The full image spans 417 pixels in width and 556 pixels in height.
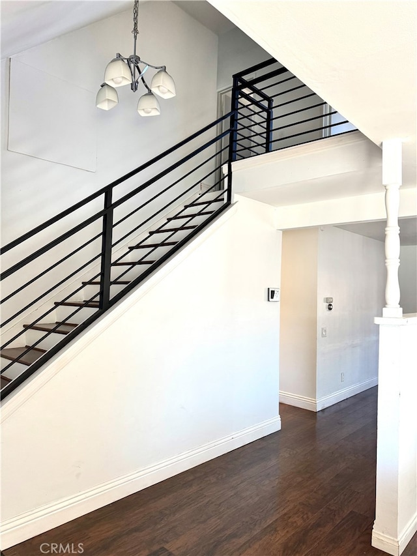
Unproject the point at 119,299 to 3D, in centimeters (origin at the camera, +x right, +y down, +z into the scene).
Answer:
(-67, 16, 293)

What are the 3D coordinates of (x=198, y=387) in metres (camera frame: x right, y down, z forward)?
(-0.09, 0.98, 3.48)

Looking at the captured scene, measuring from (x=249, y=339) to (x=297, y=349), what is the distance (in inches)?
63.0

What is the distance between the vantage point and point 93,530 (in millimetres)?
2449

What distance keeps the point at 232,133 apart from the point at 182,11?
8.60 ft

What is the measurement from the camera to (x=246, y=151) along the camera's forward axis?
6.38m

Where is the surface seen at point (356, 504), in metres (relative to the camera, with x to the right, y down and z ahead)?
(1.08, 1.66, 2.86)

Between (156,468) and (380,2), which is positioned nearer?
(380,2)

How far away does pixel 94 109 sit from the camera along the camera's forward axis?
428cm

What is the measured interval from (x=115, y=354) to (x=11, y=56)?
2.89m

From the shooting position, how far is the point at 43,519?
2.41 metres

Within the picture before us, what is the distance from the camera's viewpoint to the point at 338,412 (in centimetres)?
513

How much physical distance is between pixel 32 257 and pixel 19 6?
1349 mm

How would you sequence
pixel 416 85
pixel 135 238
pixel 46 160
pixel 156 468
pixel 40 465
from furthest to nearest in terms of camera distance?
pixel 135 238 > pixel 46 160 > pixel 156 468 > pixel 40 465 > pixel 416 85

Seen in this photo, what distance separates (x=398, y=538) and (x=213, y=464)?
1.57 meters

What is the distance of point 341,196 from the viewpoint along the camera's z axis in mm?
3869

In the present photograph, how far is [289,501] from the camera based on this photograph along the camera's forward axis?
2.87m

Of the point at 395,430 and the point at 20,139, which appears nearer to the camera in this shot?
the point at 395,430

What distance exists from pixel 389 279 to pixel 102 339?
1981mm

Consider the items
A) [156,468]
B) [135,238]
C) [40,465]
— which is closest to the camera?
[40,465]

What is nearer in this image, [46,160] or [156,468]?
[156,468]

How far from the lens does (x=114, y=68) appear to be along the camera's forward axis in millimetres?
3262

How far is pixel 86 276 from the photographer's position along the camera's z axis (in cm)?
422
